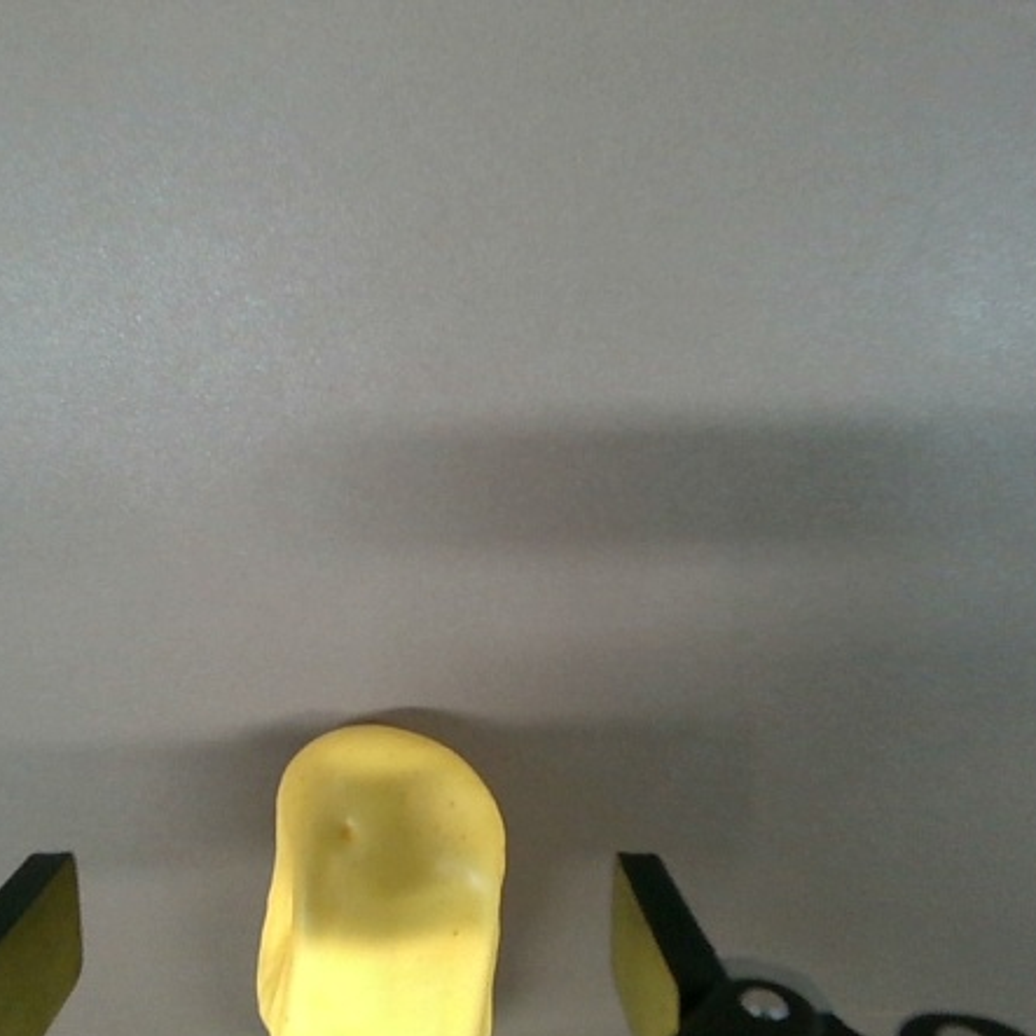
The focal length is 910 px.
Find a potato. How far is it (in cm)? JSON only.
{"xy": [377, 920], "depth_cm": 18.2}
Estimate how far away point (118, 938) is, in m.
0.236
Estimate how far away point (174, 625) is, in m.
0.221
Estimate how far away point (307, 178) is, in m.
0.202
